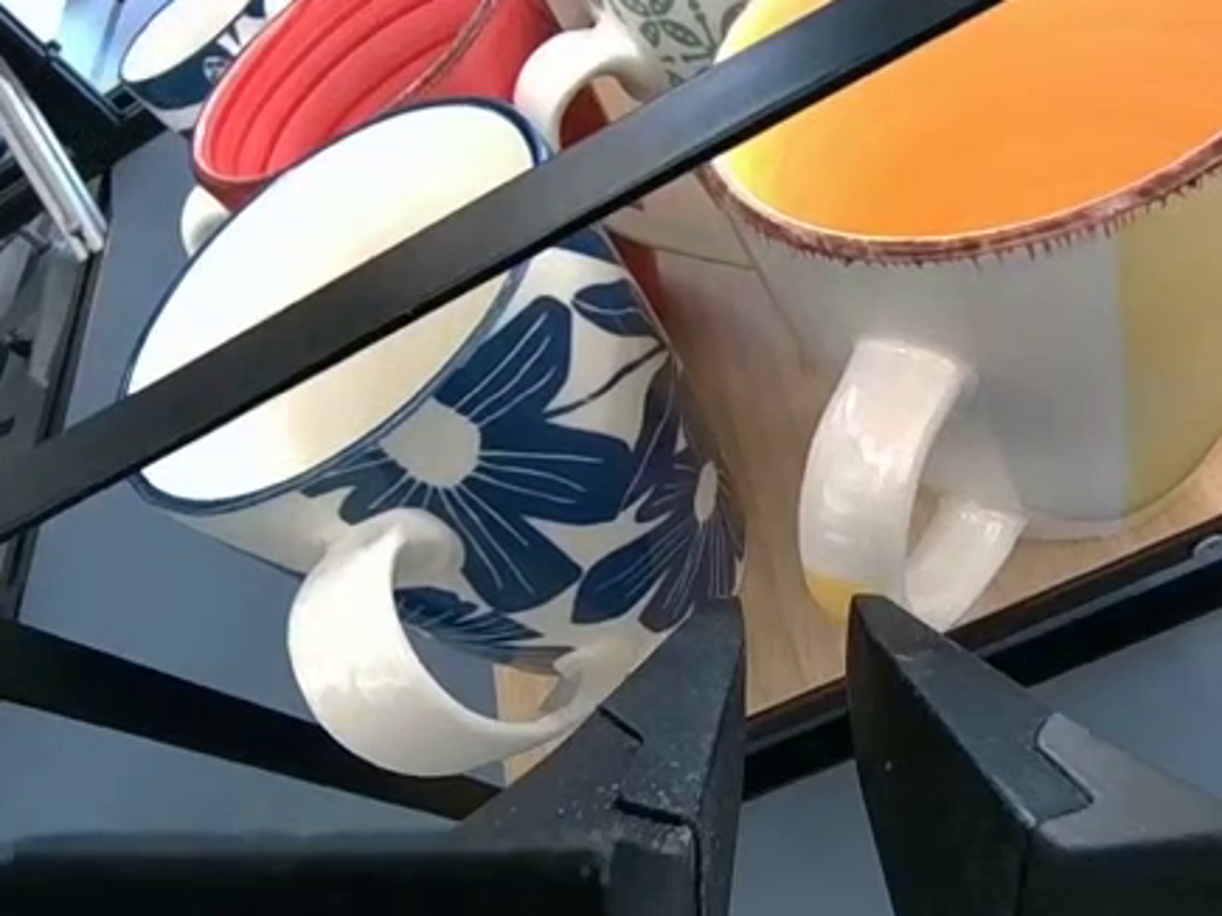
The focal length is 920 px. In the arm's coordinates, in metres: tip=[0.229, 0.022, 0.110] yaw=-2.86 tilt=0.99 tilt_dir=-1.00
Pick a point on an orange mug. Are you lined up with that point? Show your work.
Orange mug: pixel (1043, 245)
Where the gripper would land if it went straight down: (1015, 864)
Gap right in the image ≈ 0.035 m
Gap up in the image ≈ 0.056 m
Image right, in the arm's axes = (cos(yaw), sin(yaw)) = (cos(-2.86), sin(-2.86)) = (-0.961, -0.278)
Image up, in the arm's axes = (-sin(yaw), cos(yaw)) = (0.278, -0.961)
Move = gap right × image right + gap up × image up = 0.035 × (-0.961, -0.278) + 0.056 × (0.278, -0.961) = (-0.018, -0.064) m
Target = tip + move = (0.229, 0.022) + (-0.018, -0.064) = (0.211, -0.042) m
Distance to move = √((-0.018)² + (-0.064)²) = 0.066 m
Lined up (within 0.02 m)? 0.066 ≥ 0.02, so no
